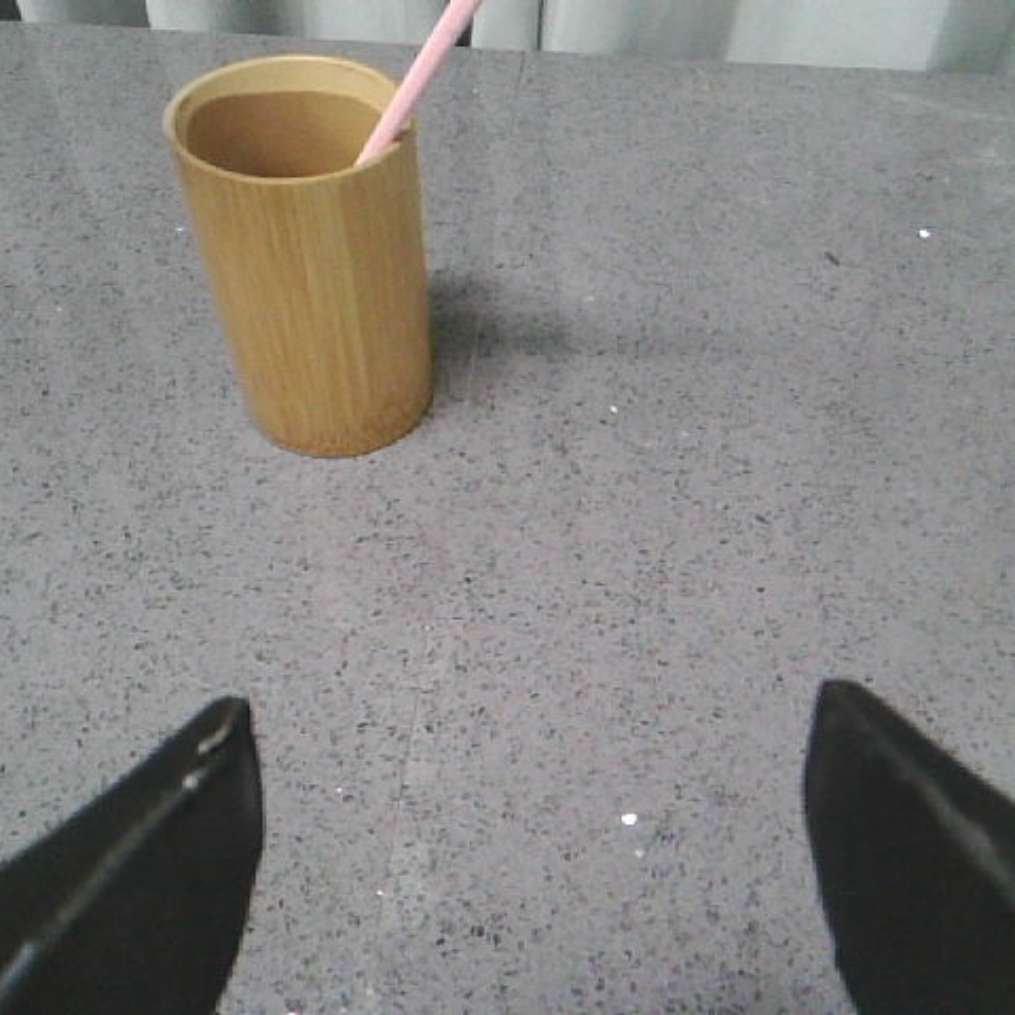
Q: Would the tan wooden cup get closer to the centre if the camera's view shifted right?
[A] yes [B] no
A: B
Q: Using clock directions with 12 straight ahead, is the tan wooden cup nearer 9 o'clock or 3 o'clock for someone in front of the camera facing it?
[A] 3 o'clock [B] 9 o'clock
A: A
